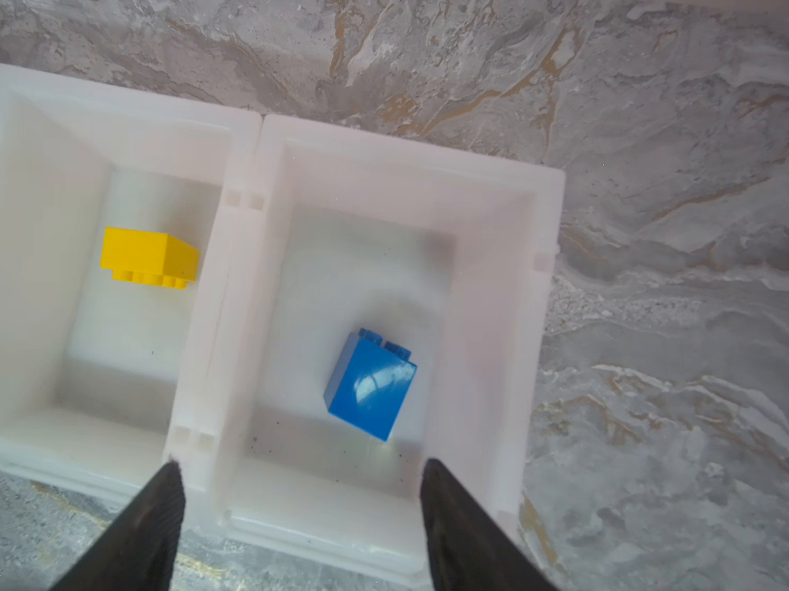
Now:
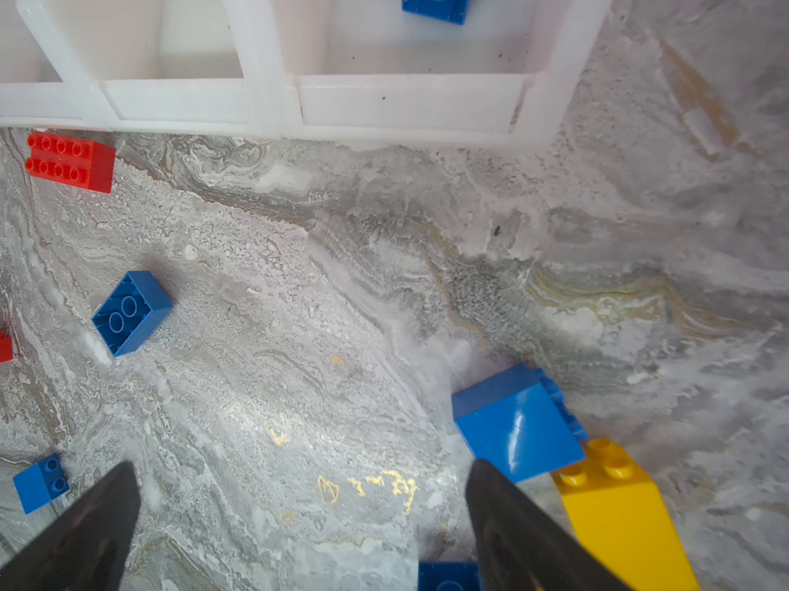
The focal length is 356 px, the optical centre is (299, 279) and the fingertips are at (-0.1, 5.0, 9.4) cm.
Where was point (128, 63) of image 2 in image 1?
[18, 405]
